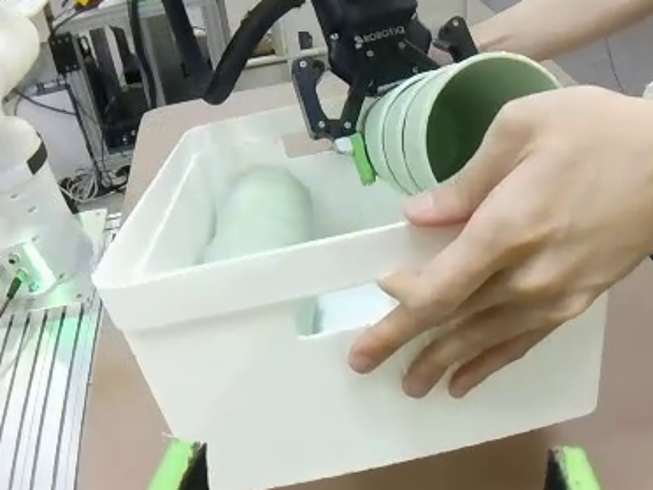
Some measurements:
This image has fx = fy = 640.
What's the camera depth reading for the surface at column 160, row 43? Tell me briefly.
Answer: About 264 cm.
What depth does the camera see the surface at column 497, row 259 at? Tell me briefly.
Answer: 25 cm, roughly.
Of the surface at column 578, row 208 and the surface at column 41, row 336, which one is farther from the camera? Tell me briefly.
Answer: Looks like the surface at column 41, row 336.
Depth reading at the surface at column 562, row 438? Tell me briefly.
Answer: About 49 cm.
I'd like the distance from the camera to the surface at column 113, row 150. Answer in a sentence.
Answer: I'd say 256 cm.
